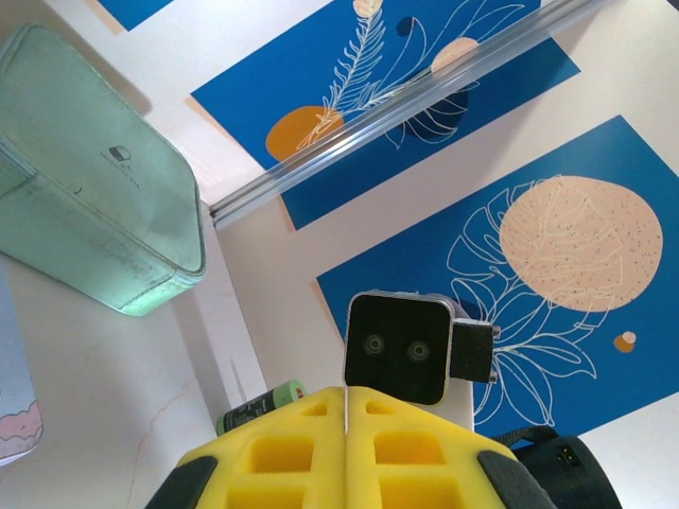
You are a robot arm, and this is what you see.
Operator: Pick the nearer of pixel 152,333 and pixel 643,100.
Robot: Pixel 152,333
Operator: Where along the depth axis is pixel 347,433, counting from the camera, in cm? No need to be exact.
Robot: About 7 cm
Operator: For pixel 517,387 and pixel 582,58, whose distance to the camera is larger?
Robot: Pixel 582,58
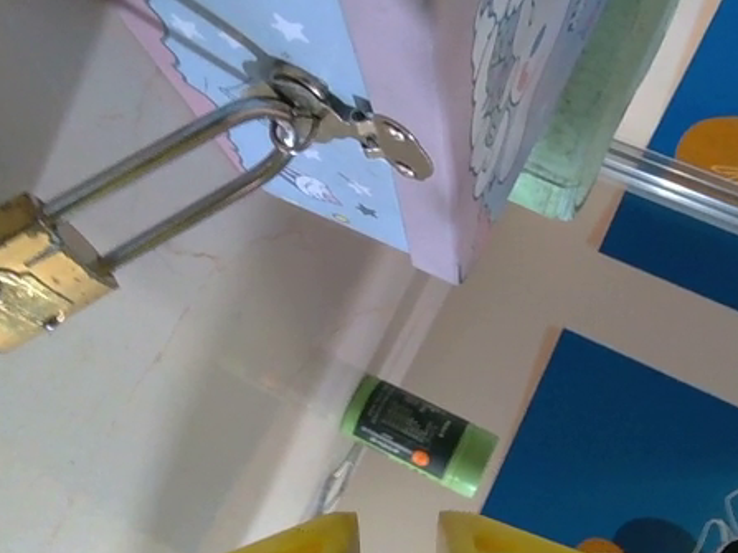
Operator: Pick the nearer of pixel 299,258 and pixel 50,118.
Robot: Pixel 50,118
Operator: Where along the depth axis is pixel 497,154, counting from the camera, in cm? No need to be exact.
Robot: About 16 cm
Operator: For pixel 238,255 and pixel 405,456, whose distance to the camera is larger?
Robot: Pixel 405,456
